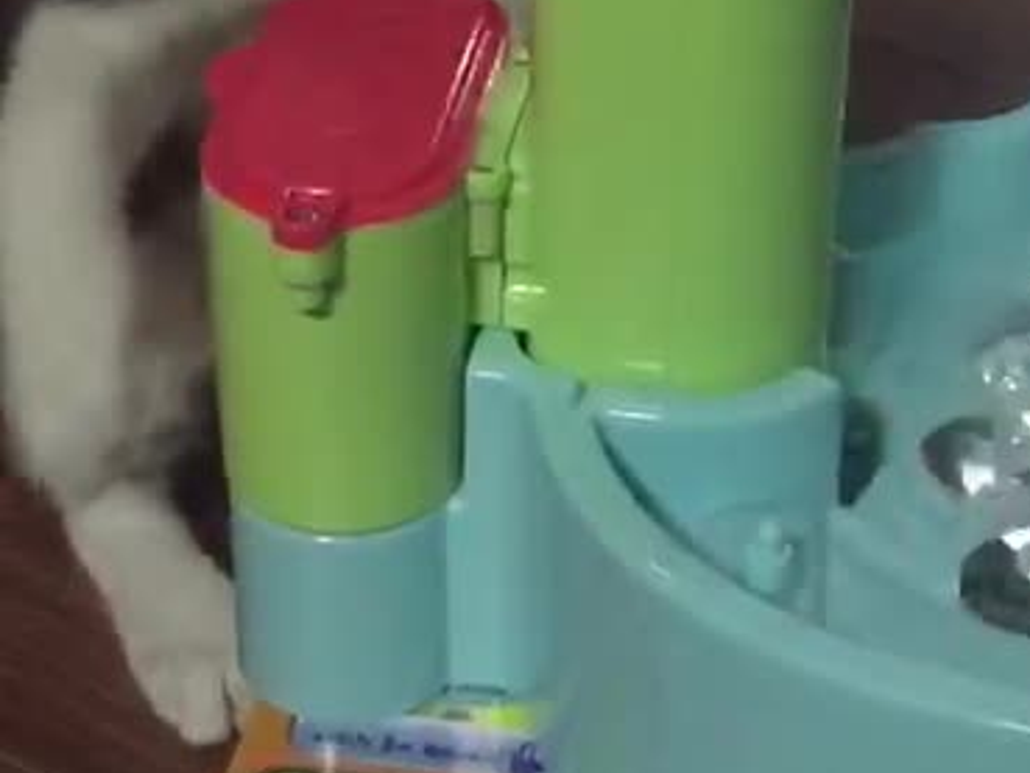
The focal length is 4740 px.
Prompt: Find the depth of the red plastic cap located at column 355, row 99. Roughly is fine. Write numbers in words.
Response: Ninety-five centimetres.

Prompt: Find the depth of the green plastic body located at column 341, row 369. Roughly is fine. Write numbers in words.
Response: Ninety-three centimetres.

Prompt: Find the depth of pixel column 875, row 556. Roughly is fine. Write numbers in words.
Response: Ninety-seven centimetres.

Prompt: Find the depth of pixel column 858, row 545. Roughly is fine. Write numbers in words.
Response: Ninety-seven centimetres.

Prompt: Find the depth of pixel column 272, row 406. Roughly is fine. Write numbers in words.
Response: Ninety-four centimetres.

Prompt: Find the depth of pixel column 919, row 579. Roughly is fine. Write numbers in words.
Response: Ninety-seven centimetres.

